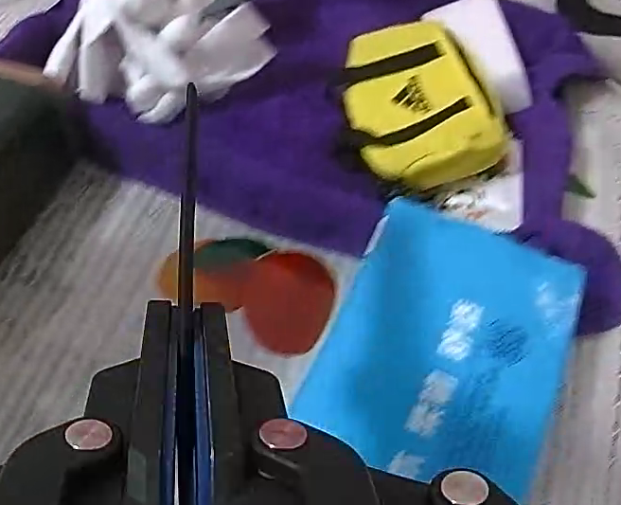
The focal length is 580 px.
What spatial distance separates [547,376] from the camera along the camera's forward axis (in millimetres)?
189

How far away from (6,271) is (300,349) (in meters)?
0.153

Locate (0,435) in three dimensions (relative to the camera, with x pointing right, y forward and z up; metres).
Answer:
(-0.131, 0.223, -0.086)

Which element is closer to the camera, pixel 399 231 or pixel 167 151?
pixel 399 231

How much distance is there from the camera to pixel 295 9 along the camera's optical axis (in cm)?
38.5

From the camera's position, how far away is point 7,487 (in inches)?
2.50

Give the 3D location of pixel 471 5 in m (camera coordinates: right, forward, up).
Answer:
(0.105, 0.328, 0.146)

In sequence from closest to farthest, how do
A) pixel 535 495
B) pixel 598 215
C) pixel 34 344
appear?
1. pixel 535 495
2. pixel 34 344
3. pixel 598 215

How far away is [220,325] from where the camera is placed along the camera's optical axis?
111 mm

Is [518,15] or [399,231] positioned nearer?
[399,231]

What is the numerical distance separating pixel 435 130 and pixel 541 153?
0.061 metres

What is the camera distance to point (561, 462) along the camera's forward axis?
227mm

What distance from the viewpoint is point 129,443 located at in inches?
3.15

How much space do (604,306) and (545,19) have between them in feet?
0.641

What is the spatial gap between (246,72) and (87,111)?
92 mm

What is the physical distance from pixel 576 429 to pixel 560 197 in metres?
0.107

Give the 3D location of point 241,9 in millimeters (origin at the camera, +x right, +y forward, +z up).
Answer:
(-34, 293, 129)

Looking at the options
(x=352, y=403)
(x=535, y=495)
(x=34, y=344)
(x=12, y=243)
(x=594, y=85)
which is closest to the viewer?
(x=352, y=403)

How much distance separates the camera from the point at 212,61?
0.995ft

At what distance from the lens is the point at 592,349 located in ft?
0.838

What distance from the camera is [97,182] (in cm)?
30.2

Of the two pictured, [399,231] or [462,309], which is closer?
[462,309]

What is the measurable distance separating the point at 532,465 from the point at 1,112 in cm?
27.0
